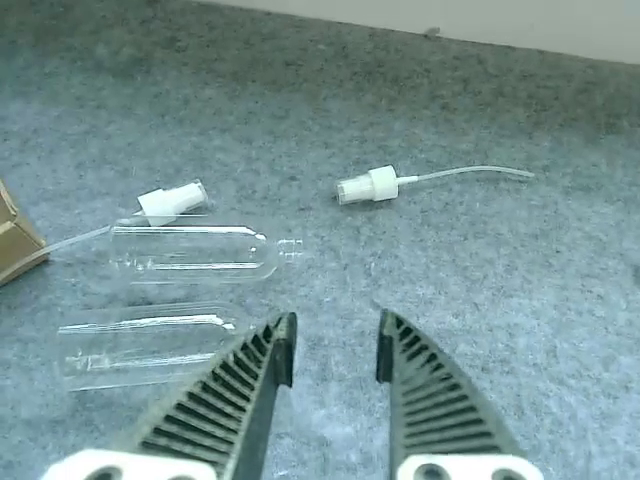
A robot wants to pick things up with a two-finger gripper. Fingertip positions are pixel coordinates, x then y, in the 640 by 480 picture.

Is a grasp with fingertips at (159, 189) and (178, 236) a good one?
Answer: Yes

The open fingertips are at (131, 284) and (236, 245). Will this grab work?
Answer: No

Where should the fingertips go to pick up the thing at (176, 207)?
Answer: [[170, 186], [187, 231]]

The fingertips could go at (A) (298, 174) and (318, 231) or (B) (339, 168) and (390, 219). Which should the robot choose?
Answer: B

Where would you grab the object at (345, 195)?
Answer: [[360, 168], [369, 216]]

